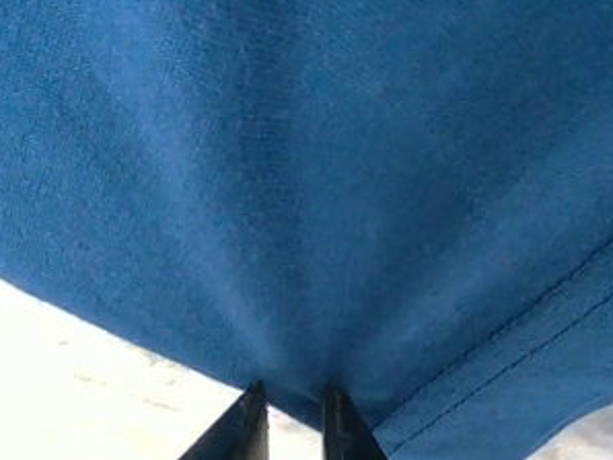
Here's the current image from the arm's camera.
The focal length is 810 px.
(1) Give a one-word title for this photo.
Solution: Fabric
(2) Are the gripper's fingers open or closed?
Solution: Partly open
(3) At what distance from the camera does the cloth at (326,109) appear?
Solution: Approximately 0.098 m.
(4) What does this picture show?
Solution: A blue piece of fabric with stitched seams lies on a pale surface, with the dark tips of a gripper at the bottom edge.
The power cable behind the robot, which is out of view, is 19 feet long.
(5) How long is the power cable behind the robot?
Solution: The power cable is 19 feet long.
